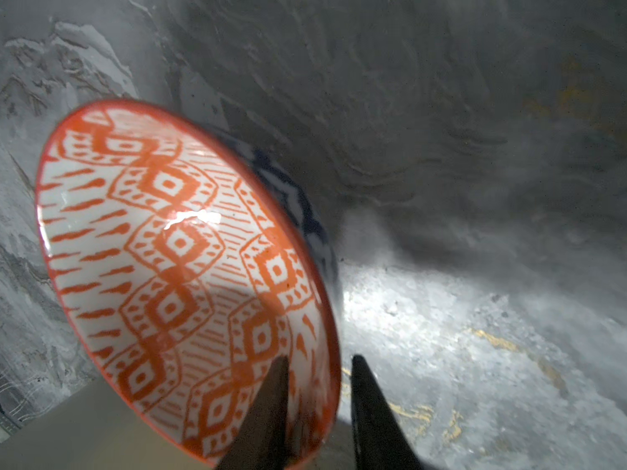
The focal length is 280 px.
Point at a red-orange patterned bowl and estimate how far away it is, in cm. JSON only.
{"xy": [188, 281], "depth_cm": 13.3}
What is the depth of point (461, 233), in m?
0.100
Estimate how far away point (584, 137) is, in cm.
7.9
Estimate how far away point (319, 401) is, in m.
0.074
